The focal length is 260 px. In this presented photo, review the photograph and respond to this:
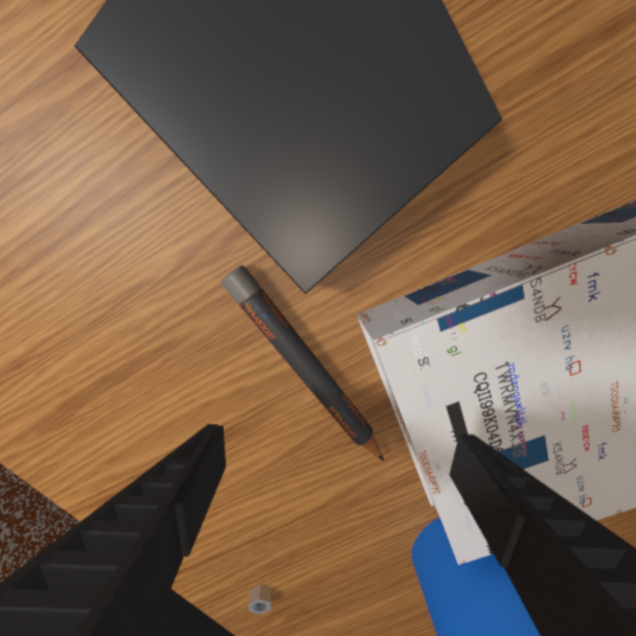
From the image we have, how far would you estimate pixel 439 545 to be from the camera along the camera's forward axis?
0.546 feet

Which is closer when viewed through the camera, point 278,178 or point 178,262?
point 278,178

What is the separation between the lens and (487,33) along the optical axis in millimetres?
95

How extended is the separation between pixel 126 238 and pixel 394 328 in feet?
0.391

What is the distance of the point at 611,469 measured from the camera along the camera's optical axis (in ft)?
0.407

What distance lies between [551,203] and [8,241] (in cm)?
23.6

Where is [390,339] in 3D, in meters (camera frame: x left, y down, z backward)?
(-0.027, 0.008, -0.096)

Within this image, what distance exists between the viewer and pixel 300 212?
0.088m

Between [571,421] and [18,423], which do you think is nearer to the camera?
[571,421]

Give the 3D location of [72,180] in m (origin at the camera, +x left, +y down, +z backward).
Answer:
(0.098, -0.055, -0.103)

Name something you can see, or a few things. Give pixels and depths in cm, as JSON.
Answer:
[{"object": "box", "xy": [297, 102], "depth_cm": 7.8}, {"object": "book", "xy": [530, 367], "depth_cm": 10.3}, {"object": "nut", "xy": [261, 599], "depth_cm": 18.3}, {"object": "marker", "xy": [299, 355], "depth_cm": 11.9}, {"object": "mug", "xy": [470, 598], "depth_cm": 14.0}]

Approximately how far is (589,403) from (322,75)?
163mm

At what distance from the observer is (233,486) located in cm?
15.9

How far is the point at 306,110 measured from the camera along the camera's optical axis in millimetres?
79

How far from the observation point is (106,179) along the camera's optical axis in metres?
0.104

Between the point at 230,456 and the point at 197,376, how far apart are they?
0.183ft

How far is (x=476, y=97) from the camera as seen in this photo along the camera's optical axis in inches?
3.14
